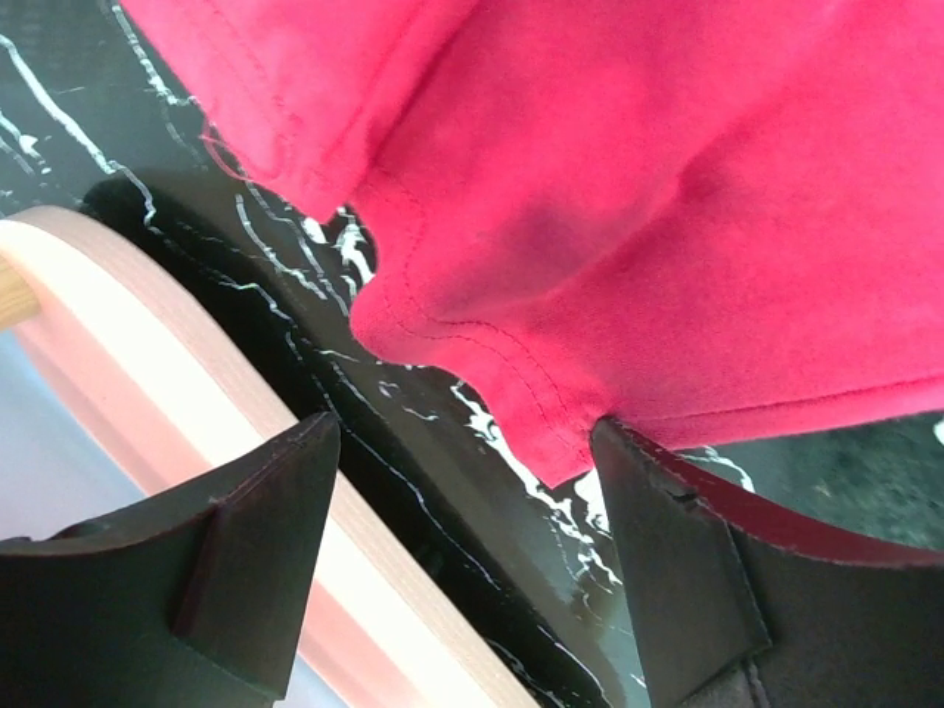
1. From the jaws, how far left or right is the red cloth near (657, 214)? Give it in inches. Digits only. Count right as positive.
+1.4
2. How far must the jaws travel forward to reach the level of the red cloth? Give it in inches. Digits only.
0.4
